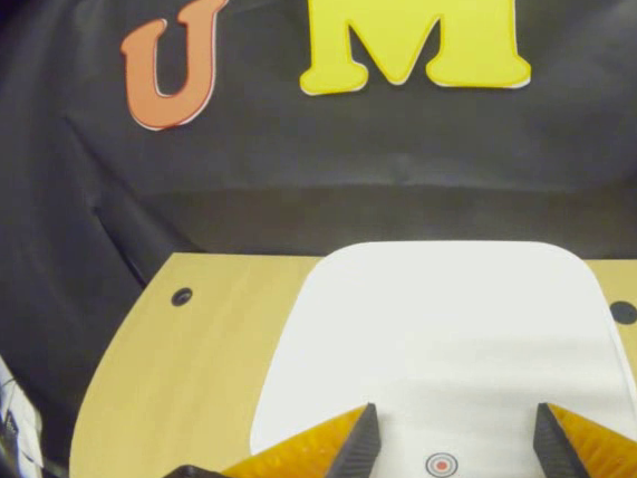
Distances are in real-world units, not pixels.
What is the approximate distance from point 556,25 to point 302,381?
21.23 inches

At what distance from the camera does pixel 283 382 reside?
7.75 inches

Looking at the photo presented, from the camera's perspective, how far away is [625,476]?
5.1cm

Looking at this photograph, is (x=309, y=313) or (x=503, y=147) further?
(x=503, y=147)

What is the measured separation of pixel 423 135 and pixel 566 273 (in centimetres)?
38.3

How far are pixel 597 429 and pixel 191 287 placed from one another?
81.5cm

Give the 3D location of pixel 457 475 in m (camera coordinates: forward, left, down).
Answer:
(0.122, -0.052, 0.124)

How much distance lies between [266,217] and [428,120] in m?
0.400

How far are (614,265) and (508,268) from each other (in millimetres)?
489

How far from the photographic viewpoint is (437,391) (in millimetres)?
163

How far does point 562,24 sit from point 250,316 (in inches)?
29.01

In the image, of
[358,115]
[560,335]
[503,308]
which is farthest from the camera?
[358,115]

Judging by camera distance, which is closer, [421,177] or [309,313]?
[309,313]

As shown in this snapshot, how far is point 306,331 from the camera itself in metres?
0.226

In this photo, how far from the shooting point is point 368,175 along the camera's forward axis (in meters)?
0.599

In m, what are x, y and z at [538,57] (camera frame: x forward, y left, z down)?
(0.366, -0.268, -0.298)

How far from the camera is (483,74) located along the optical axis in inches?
16.51

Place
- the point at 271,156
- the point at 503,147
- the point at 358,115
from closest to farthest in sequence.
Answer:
1. the point at 503,147
2. the point at 358,115
3. the point at 271,156

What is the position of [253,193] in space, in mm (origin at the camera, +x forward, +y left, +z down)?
(719, 136, -102)

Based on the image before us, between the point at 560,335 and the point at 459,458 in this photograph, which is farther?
the point at 560,335

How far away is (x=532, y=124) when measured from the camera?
0.428 m

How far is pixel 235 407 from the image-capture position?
485mm

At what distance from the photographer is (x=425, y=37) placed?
42.3 cm
